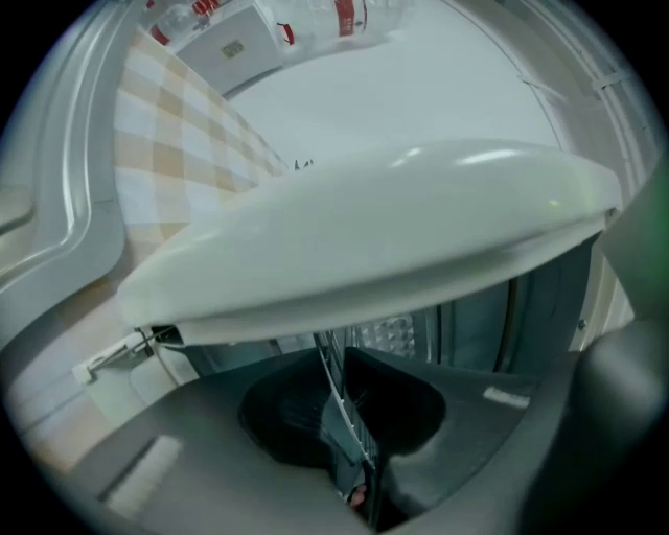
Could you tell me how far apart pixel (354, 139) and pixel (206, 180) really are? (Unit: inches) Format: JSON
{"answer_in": 16.5}
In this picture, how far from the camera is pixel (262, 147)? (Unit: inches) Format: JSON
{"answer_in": 9.9}
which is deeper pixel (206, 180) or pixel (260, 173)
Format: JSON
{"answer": "pixel (260, 173)"}
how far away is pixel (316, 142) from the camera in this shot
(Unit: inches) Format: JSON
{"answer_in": 14.9}
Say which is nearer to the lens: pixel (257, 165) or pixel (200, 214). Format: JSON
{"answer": "pixel (200, 214)"}
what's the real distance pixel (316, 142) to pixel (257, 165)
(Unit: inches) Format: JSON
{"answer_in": 10.1}
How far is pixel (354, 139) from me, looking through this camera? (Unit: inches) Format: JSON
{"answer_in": 14.5}
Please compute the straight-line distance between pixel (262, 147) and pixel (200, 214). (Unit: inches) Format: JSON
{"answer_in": 9.8}
